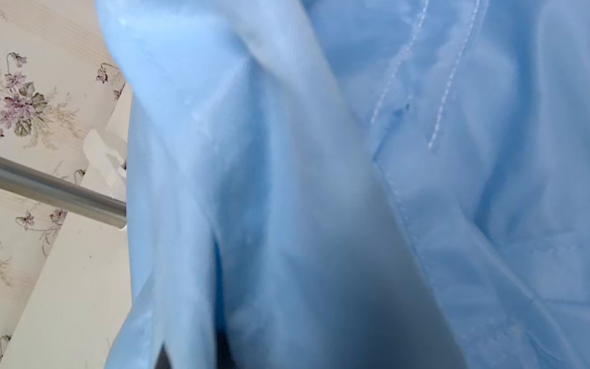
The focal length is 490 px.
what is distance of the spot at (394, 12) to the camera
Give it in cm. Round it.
19 cm
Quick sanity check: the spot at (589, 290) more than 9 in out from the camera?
nope
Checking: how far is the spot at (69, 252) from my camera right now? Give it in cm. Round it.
62 cm
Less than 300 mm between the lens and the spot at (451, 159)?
yep
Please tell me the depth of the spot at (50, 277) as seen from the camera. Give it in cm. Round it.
63 cm
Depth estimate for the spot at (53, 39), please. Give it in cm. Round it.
60 cm
